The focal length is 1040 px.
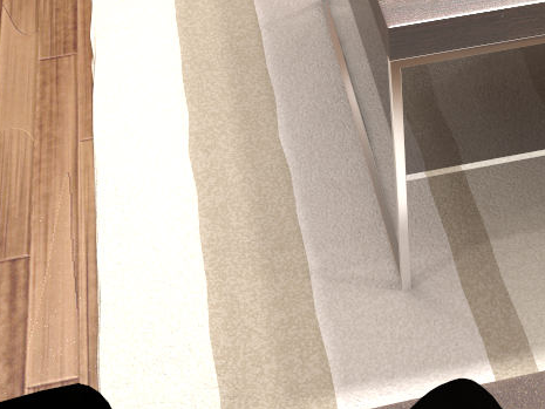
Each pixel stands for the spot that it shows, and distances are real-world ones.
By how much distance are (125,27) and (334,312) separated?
3.08 feet

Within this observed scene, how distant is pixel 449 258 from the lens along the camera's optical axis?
5.84 feet

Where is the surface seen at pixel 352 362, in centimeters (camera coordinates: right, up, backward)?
(13, -25, -166)

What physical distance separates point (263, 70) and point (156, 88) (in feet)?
0.73

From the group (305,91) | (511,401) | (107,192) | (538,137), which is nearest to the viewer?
(511,401)

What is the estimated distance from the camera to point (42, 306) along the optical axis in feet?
6.01

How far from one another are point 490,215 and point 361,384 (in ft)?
1.37

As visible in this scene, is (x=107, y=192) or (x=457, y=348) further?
(x=107, y=192)

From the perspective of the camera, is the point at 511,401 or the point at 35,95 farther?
the point at 35,95

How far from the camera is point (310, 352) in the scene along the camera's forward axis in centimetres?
168

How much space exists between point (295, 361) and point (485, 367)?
0.99ft

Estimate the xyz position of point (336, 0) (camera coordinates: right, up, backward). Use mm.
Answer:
(145, 458, -2324)

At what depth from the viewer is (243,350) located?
1700mm

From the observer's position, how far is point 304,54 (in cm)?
221

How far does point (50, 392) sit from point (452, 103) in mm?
951

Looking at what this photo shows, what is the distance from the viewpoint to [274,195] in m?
1.93

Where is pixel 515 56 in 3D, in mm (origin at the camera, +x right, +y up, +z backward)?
(408, 249, -1718)

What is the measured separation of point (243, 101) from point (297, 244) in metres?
0.41

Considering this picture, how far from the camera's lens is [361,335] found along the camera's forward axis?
5.54 feet

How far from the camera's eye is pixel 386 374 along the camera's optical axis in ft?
5.36

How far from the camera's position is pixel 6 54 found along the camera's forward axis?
2.34m

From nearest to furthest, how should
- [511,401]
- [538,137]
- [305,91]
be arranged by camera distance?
1. [511,401]
2. [538,137]
3. [305,91]
